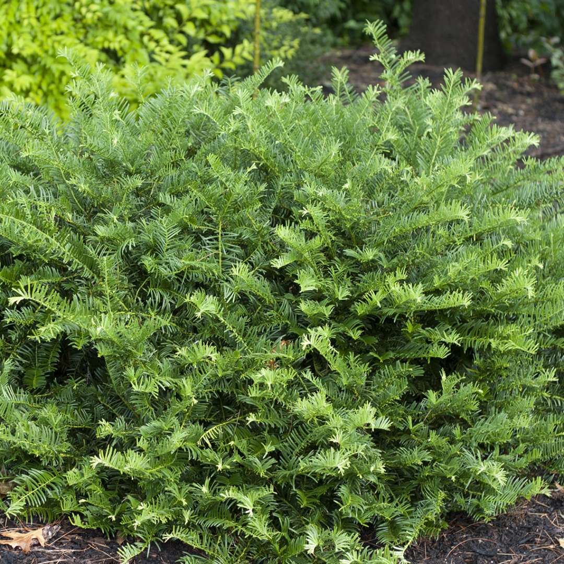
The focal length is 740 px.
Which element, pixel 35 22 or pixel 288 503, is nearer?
pixel 288 503

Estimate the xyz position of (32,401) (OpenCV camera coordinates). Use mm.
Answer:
(-852, 407, 2527)

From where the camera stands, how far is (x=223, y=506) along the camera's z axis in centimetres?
241

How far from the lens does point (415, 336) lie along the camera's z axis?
259 cm

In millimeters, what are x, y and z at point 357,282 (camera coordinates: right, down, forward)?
(277, 3, 2703)

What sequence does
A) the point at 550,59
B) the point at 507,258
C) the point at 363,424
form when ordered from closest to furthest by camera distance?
the point at 363,424
the point at 507,258
the point at 550,59

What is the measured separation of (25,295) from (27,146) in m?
0.63

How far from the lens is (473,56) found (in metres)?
8.42

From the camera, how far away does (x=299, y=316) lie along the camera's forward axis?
2.63 m

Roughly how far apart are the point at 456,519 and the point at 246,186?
4.74 feet

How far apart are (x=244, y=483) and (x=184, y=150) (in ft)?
4.10

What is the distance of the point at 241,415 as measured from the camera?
252 cm

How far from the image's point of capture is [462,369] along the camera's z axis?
9.12 ft

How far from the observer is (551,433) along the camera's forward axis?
275 centimetres

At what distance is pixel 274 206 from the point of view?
2.77 meters

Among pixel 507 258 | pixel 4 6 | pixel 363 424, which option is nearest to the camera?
pixel 363 424

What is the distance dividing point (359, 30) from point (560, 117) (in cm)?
437

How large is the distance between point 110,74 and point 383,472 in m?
1.98

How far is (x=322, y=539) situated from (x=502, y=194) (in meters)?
1.65

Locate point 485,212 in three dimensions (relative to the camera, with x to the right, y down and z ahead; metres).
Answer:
(0.74, -0.26, 2.71)

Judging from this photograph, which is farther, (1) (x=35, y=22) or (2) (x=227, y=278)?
(1) (x=35, y=22)

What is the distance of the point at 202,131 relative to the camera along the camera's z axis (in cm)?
300

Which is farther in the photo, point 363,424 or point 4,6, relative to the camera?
point 4,6
